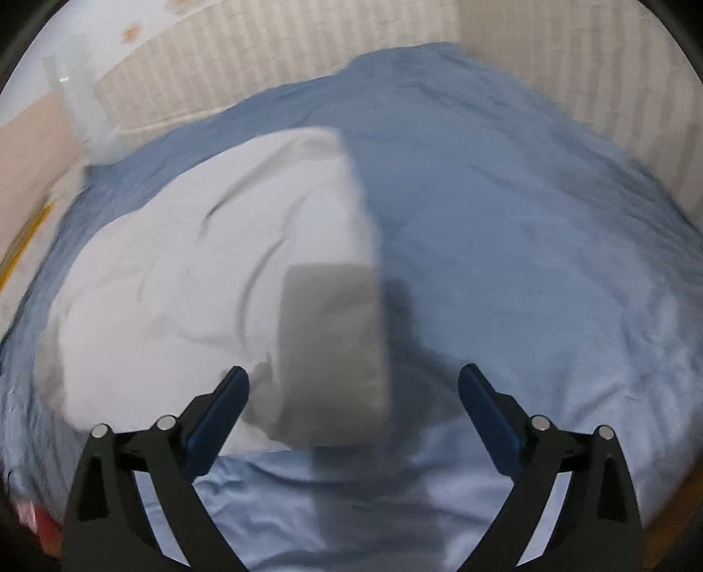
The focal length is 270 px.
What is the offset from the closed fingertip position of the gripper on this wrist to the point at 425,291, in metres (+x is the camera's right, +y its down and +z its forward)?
(0.075, -0.037, 0.148)

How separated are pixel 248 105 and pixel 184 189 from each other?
972 mm

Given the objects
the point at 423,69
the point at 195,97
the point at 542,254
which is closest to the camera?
the point at 542,254

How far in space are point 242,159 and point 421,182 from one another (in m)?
0.276

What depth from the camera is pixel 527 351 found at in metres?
0.216

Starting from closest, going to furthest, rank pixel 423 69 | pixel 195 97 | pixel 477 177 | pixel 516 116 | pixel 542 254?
pixel 542 254
pixel 477 177
pixel 516 116
pixel 423 69
pixel 195 97

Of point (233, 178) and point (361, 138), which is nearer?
point (233, 178)

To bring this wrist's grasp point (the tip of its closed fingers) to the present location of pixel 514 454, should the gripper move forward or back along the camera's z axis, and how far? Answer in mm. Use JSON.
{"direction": "back", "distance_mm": 68}

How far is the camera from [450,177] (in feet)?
1.261

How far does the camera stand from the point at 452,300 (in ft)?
0.873

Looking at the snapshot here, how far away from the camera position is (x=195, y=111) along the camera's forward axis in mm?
905

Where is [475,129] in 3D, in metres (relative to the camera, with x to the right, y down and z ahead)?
(0.271, -0.361, 0.475)

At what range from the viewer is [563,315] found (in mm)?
227

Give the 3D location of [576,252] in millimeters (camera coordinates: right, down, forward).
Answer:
(299, -53, 267)

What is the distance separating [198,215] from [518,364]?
0.318 metres

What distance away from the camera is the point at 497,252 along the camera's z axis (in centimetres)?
29.1

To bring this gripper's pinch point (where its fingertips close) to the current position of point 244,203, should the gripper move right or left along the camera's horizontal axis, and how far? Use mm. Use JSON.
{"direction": "left", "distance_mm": 91}

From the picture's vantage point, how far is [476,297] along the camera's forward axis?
262mm

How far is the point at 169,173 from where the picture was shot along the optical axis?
632 millimetres

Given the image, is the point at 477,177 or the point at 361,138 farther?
the point at 361,138

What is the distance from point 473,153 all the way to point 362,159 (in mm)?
209

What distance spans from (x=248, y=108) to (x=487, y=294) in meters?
1.077

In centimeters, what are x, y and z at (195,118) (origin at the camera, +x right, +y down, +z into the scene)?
(-75.8, -83.0, 92.8)

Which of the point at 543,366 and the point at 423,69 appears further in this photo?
the point at 423,69

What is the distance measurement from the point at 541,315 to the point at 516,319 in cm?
3.2

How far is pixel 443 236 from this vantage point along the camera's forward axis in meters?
0.318

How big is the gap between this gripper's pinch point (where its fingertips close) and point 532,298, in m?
0.230
